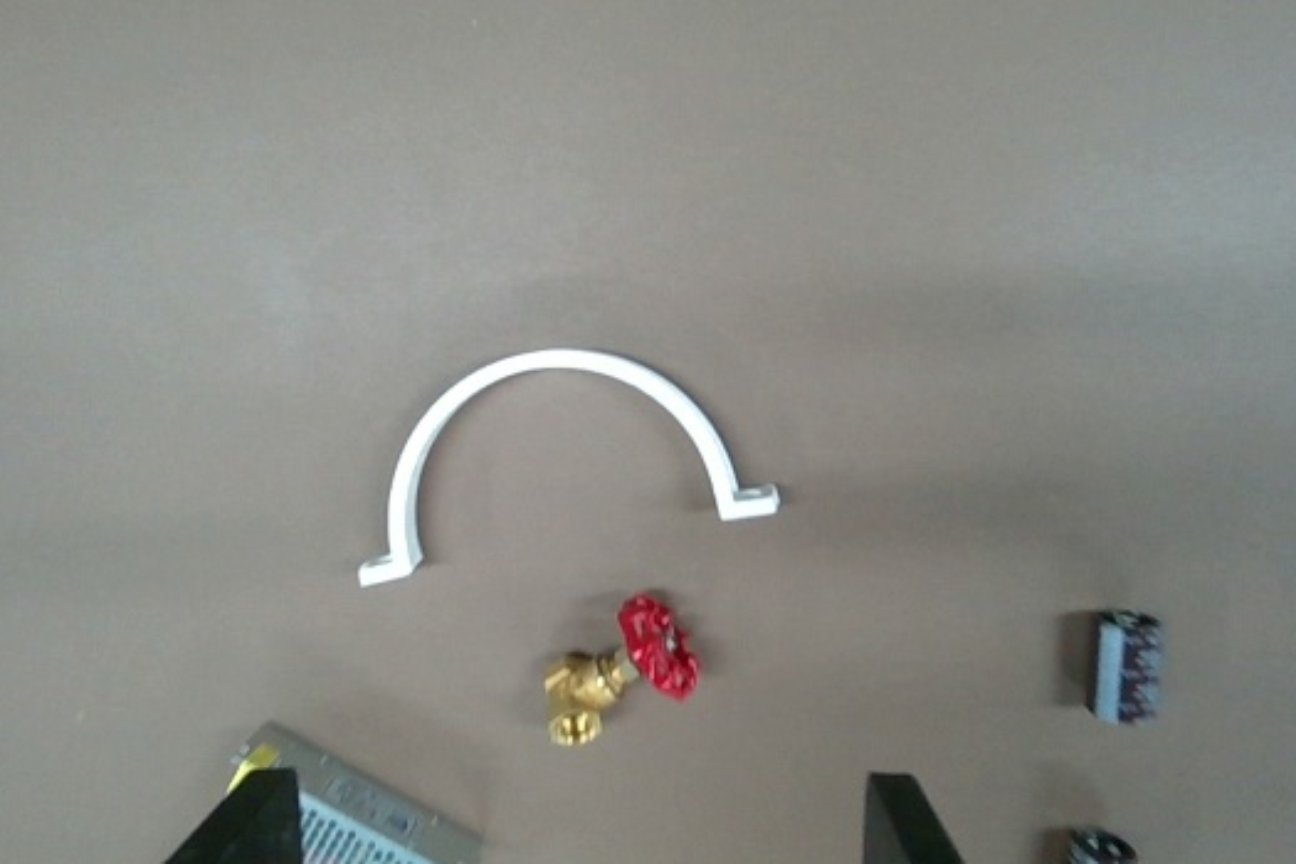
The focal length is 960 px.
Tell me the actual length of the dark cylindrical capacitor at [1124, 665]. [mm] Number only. 51
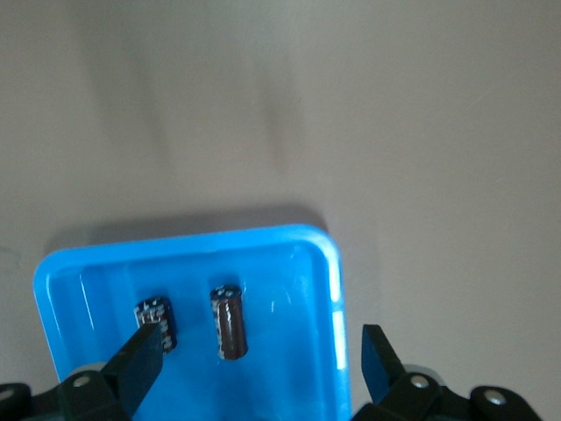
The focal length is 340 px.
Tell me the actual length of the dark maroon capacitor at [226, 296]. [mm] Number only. 67
